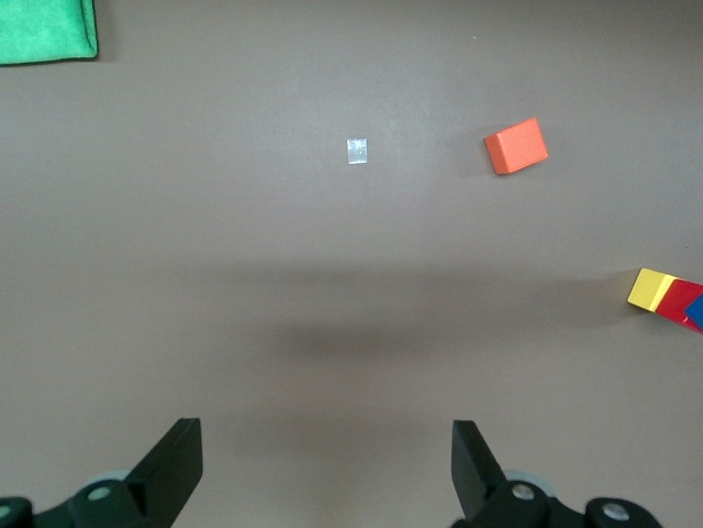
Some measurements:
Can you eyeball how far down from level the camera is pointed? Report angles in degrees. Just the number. 80
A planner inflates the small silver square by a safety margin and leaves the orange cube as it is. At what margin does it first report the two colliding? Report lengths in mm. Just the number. 144
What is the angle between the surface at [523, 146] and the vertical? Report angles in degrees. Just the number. 88
